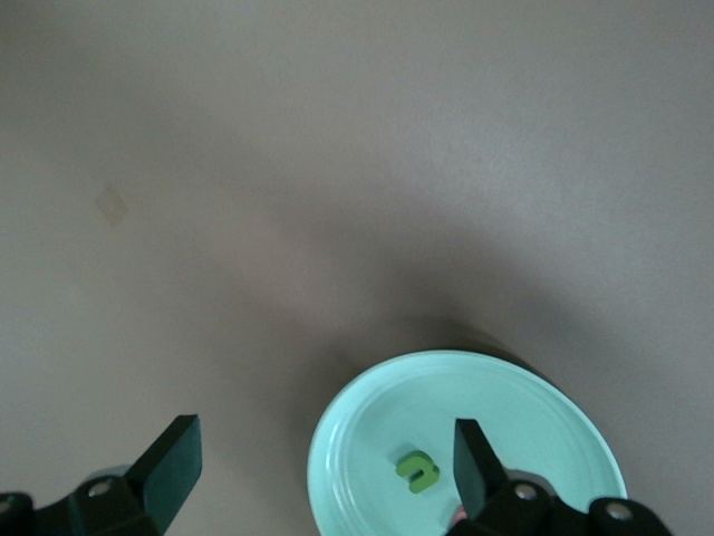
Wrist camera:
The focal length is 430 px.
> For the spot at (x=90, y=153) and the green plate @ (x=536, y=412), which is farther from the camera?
spot at (x=90, y=153)
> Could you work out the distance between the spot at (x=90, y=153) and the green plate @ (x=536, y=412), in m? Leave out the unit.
0.391
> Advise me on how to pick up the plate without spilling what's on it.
Grip the rim and keep it level.
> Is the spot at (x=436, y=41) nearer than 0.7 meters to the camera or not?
Yep.
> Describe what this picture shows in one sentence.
A gripper's two black fingers reach over a pale surface, with a light turquoise plate holding a small green curved object and a partly hidden pinkish item.
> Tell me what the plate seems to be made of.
It looks like it's made of smooth plastic.
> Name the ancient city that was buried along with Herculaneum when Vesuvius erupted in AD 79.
Pompeii was buried by that eruption.
